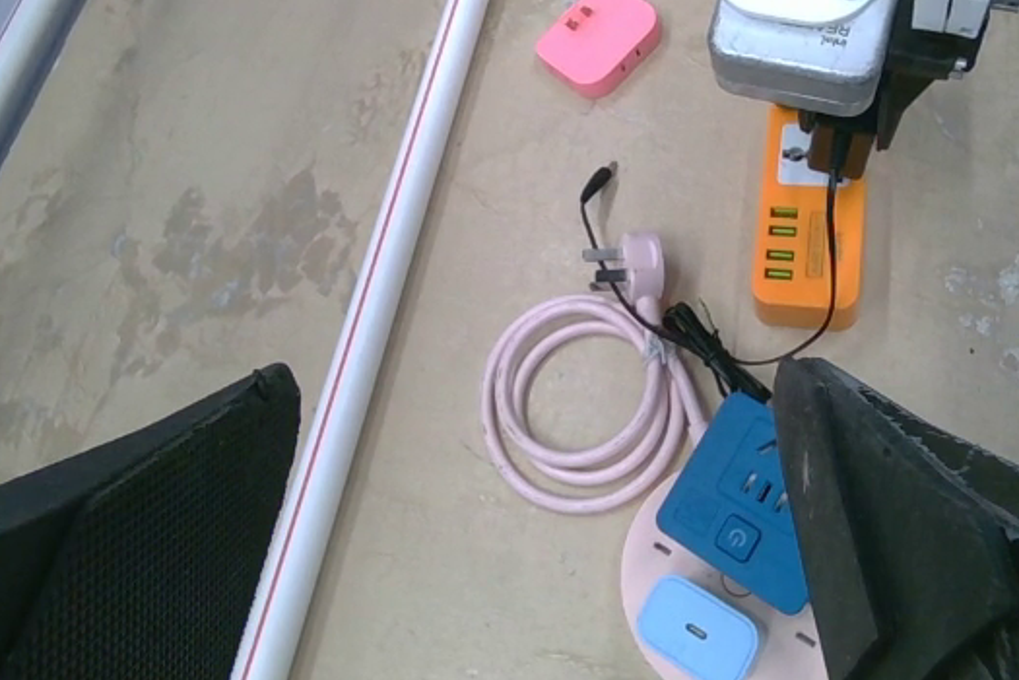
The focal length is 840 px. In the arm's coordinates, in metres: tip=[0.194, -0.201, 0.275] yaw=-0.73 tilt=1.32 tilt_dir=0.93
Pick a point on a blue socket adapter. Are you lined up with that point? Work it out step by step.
Blue socket adapter: pixel (726, 515)
Where the gripper would land if lowered straight down: (711, 511)
Error right in the image ≈ 0.005 m
Error up in the image ≈ -0.001 m
Image right, in the arm's axes = (cos(yaw), sin(yaw)) = (cos(-0.73), sin(-0.73)) = (0.745, -0.667)
Image up, in the arm's axes = (-sin(yaw), cos(yaw)) = (0.667, 0.745)
Move = error right × image right + error up × image up = 0.005 × (0.745, -0.667) + (-0.001) × (0.667, 0.745) = (0.003, -0.004) m
Target = tip + move = (0.194, -0.201) + (0.003, -0.004) = (0.197, -0.205) m
Distance to move = √(0.003² + (-0.004)²) = 0.005 m
Lined up (within 0.02 m)? 0.005 < 0.02, so yes
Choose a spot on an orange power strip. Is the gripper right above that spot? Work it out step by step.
Orange power strip: pixel (788, 257)
Where the gripper would land if lowered straight down: (711, 511)
Error right in the image ≈ 0.034 m
Error up in the image ≈ 0.121 m
Image right, in the arm's axes = (cos(yaw), sin(yaw)) = (cos(-0.73), sin(-0.73)) = (0.745, -0.667)
Image up, in the arm's axes = (-sin(yaw), cos(yaw)) = (0.667, 0.745)
Move = error right × image right + error up × image up = 0.034 × (0.745, -0.667) + 0.121 × (0.667, 0.745) = (0.106, 0.067) m
Target = tip + move = (0.194, -0.201) + (0.106, 0.067) = (0.300, -0.134) m
Distance to move = √(0.106² + 0.067²) = 0.125 m
Lined up (within 0.02 m)? 0.125 ≥ 0.02, so no
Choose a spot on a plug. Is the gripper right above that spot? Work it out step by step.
Plug: pixel (600, 39)
Where the gripper would land if lowered straight down: (711, 511)
Error right in the image ≈ -0.060 m
Error up in the image ≈ 0.275 m
Image right, in the arm's axes = (cos(yaw), sin(yaw)) = (cos(-0.73), sin(-0.73)) = (0.745, -0.667)
Image up, in the arm's axes = (-sin(yaw), cos(yaw)) = (0.667, 0.745)
Move = error right × image right + error up × image up = -0.060 × (0.745, -0.667) + 0.275 × (0.667, 0.745) = (0.139, 0.245) m
Target = tip + move = (0.194, -0.201) + (0.139, 0.245) = (0.333, 0.044) m
Distance to move = √(0.139² + 0.245²) = 0.282 m
Lined up (within 0.02 m)? 0.282 ≥ 0.02, so no
